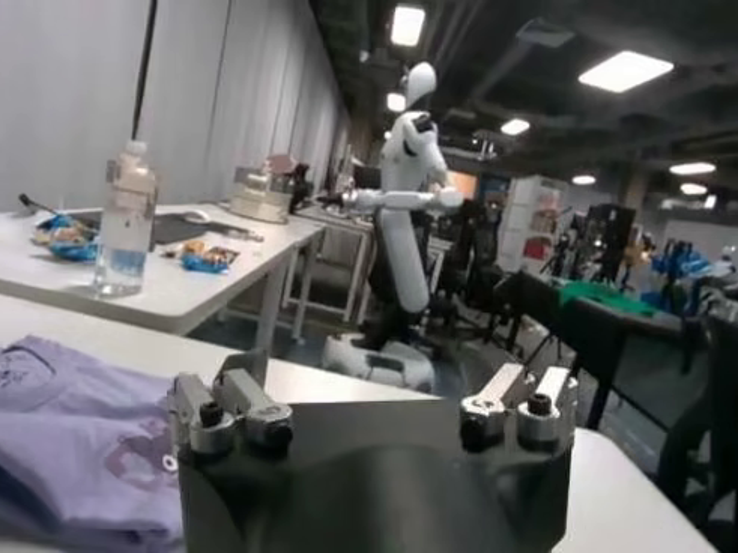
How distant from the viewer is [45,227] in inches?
40.18

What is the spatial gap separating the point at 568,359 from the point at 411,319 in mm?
2140

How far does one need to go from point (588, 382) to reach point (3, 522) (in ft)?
12.503

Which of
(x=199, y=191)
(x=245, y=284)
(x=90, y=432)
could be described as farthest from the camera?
(x=199, y=191)

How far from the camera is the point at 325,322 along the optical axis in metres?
3.653

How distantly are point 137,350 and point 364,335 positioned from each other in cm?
203.2

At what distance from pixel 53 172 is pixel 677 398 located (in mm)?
3086

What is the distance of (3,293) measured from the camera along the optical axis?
692 mm

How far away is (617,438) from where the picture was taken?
106.40 inches

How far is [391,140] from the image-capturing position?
222.9cm

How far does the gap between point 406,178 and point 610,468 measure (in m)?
1.828

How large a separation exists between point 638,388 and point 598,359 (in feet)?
1.371

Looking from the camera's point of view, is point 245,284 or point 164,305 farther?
point 245,284

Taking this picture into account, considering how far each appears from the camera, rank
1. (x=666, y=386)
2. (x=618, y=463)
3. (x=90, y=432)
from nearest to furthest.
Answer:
(x=90, y=432)
(x=618, y=463)
(x=666, y=386)

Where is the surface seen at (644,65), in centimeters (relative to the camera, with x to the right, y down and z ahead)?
(293.2, -224.9, 524.8)

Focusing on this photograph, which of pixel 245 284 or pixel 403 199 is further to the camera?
pixel 403 199

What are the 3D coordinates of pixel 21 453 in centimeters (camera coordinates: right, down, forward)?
(-20.8, 10.6, 29.8)

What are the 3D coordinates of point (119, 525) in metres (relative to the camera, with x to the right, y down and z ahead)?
(-0.147, 0.146, 0.291)

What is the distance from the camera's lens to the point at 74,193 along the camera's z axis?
257.0 centimetres

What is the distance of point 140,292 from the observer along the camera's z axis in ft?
2.573

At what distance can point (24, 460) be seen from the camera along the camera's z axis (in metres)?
0.294

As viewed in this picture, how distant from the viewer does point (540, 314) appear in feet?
8.891

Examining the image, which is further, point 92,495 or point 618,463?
point 618,463
